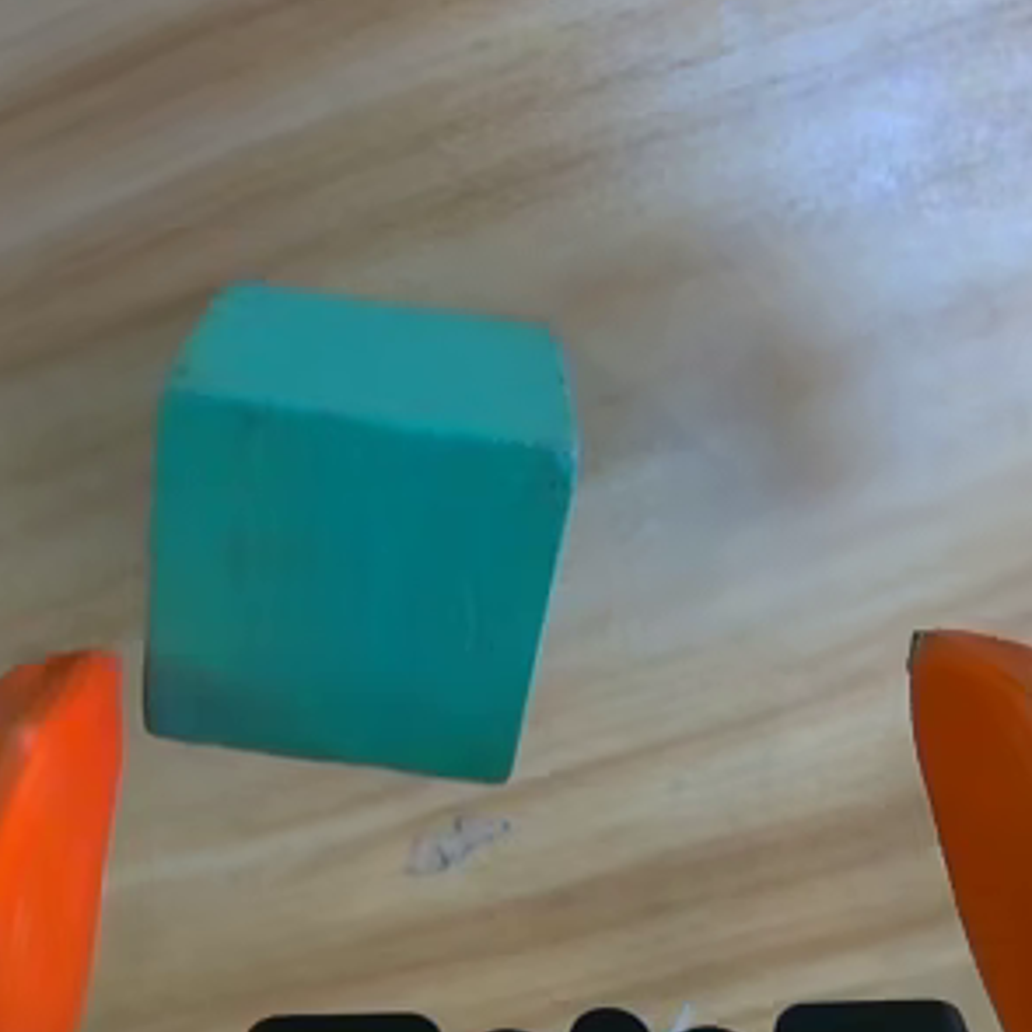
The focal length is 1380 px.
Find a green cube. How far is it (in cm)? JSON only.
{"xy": [362, 460], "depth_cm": 13.3}
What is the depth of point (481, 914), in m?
0.211
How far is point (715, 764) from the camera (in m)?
0.196
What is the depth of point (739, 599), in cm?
18.4
